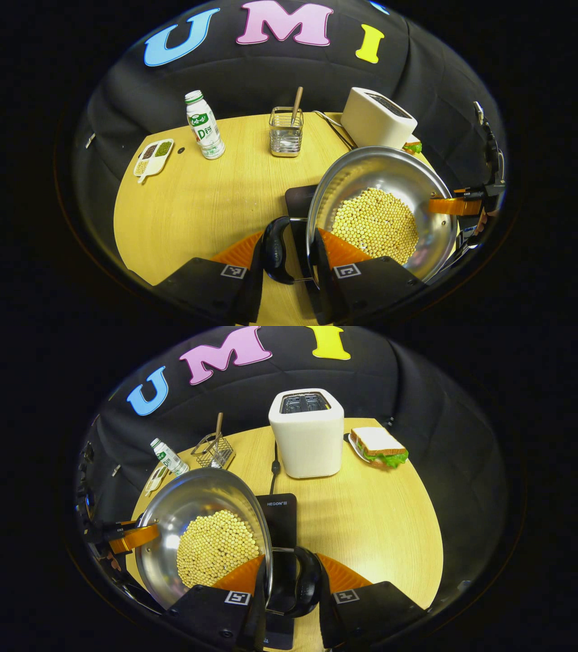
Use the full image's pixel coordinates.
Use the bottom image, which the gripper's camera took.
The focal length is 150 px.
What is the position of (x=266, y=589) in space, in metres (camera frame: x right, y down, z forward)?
(-0.017, 0.081, 0.083)

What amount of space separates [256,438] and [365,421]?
0.385m

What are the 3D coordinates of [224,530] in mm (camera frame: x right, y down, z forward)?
(-96, 63, 192)

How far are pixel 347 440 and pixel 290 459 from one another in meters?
0.198

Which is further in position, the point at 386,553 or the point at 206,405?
the point at 206,405

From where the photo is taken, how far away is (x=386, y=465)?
24.5 cm

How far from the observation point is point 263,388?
0.437 metres

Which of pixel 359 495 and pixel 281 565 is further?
pixel 359 495

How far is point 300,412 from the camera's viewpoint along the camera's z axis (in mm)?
182

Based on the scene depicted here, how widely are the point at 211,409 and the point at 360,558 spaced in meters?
0.782

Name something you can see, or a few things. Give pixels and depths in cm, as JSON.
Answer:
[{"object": "pot", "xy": [199, 491], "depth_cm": 20.1}, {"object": "black induction cooktop", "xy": [280, 516], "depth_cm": 22.1}, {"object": "sandwich", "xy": [378, 446], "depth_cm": 25.3}, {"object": "white toaster", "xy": [306, 431], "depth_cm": 20.0}]

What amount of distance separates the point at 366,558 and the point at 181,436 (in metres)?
0.948

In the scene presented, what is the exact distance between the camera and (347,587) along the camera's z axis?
71 mm

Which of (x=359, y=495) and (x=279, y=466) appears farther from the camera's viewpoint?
(x=279, y=466)

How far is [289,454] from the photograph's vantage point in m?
0.248

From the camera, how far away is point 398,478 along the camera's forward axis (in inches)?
9.94

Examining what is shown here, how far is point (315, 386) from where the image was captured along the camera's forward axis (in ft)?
1.416

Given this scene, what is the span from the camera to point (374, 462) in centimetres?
26.8
